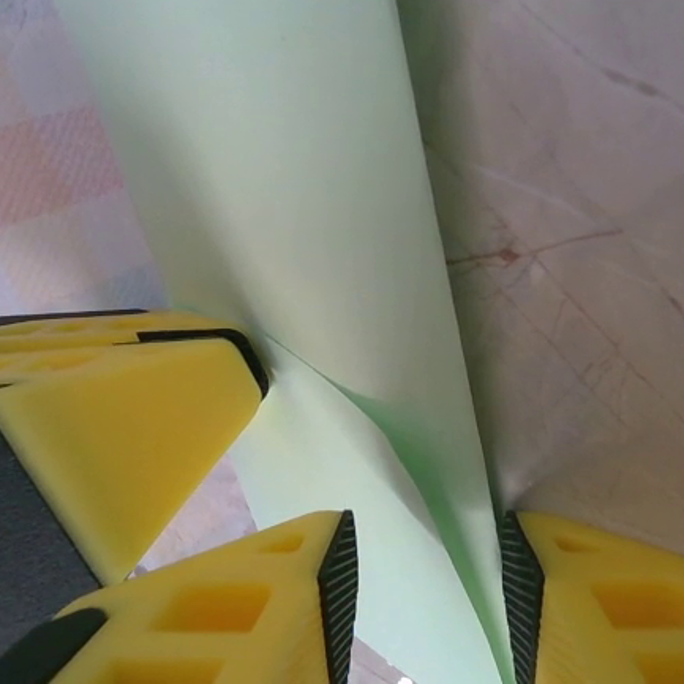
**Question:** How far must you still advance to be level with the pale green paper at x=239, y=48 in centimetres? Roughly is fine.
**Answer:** roughly 2 cm

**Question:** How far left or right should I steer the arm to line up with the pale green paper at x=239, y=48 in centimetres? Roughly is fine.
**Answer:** left by 3 cm

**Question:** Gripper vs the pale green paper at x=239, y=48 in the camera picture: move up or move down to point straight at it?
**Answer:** up

